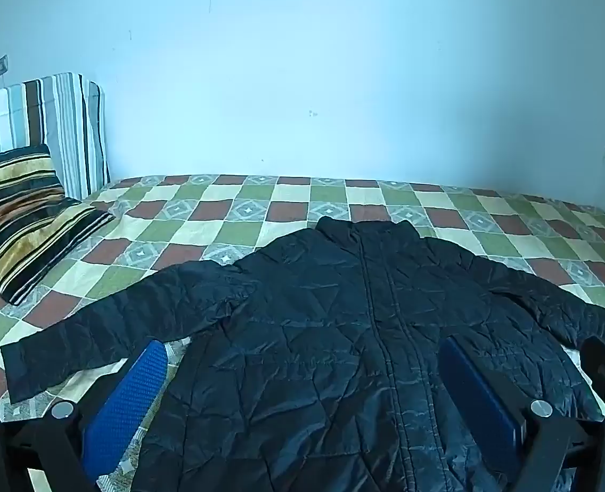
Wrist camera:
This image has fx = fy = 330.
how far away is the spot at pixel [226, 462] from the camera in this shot approx. 26.2cm
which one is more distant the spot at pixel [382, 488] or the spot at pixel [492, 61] the spot at pixel [492, 61]
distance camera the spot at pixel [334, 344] approx. 40.8cm
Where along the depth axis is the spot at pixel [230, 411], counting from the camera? approx. 31.6cm
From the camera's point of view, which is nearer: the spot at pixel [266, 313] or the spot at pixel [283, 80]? the spot at pixel [266, 313]
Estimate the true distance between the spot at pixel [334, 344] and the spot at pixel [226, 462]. approx. 20.4cm
